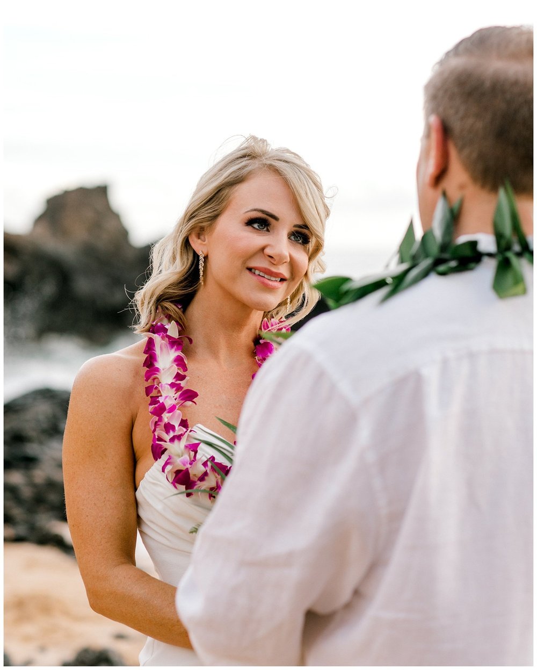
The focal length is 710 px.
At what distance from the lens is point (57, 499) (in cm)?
1018

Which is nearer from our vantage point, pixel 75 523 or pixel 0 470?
pixel 75 523

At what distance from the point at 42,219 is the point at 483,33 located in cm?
1839

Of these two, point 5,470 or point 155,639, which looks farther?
point 5,470

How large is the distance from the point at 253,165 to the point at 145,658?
1.89 m

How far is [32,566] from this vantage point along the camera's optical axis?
824 cm

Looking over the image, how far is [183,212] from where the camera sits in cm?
302

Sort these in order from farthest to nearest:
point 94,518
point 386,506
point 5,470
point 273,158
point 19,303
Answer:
point 19,303 > point 5,470 > point 273,158 > point 94,518 > point 386,506

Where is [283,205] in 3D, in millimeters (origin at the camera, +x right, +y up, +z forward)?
(60, 508, 2791)

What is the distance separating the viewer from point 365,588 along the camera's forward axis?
118cm

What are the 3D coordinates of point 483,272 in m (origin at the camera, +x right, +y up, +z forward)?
(0.37, 0.11, 1.22)

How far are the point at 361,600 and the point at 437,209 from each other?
683 millimetres

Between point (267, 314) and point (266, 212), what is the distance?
0.54 m

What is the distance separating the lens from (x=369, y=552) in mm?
1137

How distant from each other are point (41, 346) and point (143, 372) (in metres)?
17.1

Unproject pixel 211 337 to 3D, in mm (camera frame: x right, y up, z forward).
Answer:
(-228, -11, 2869)

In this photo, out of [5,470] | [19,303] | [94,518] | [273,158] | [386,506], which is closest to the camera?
[386,506]

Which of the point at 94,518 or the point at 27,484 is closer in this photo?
the point at 94,518

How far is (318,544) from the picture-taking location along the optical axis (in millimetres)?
1121

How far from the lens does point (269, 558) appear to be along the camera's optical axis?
1.15 m

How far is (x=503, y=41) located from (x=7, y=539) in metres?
8.90

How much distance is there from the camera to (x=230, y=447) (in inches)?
95.1

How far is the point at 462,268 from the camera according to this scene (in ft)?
4.00
